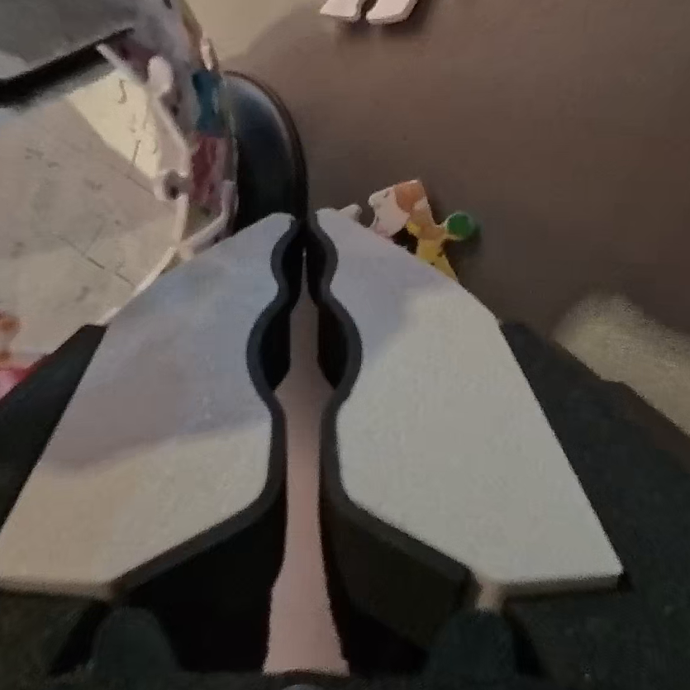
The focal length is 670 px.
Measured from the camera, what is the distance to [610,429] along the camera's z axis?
8.2 centimetres

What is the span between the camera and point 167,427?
8.0 cm

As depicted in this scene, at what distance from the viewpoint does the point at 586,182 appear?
0.117 m

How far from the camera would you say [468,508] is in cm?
7.3
